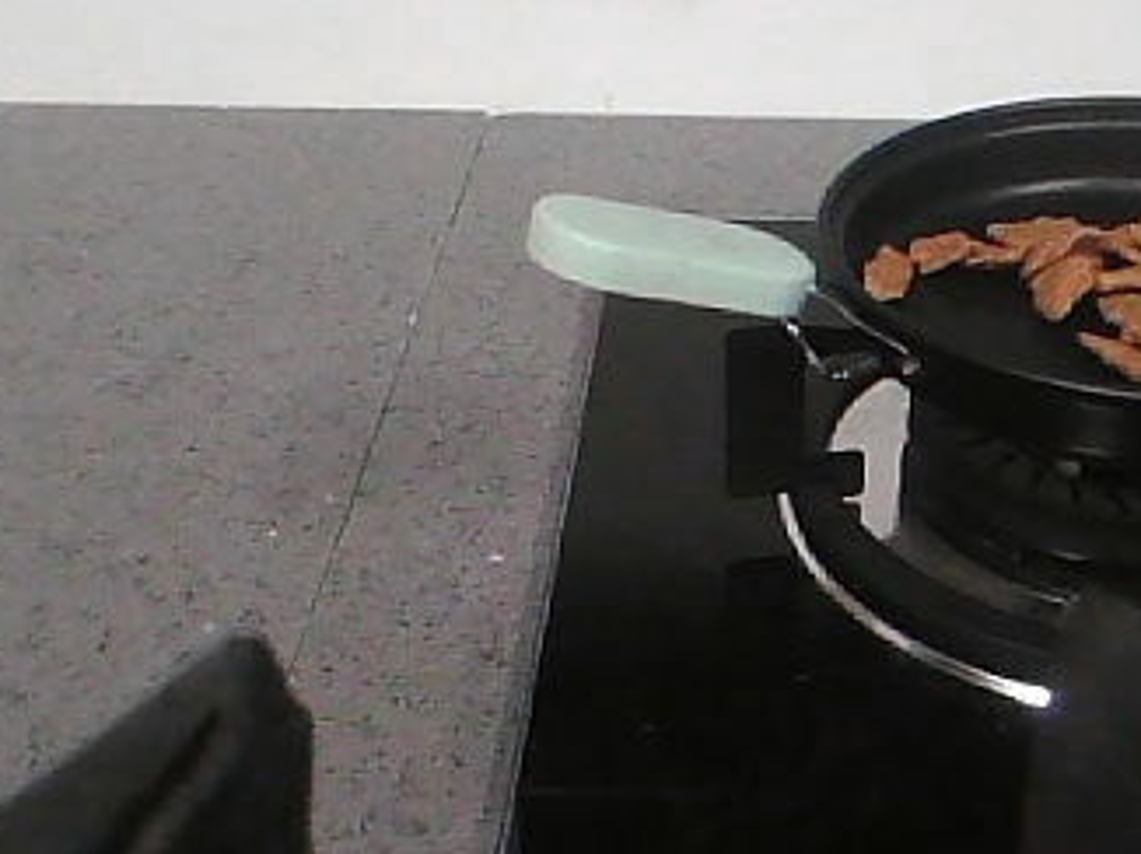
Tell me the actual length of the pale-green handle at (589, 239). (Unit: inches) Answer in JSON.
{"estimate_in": 2.4}
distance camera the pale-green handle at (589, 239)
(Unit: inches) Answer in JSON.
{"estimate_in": 13.7}
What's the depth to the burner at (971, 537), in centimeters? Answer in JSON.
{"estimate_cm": 42.7}
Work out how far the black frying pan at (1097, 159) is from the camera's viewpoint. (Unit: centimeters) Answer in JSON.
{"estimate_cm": 48.4}
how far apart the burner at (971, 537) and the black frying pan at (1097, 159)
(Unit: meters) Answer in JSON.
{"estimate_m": 0.125}
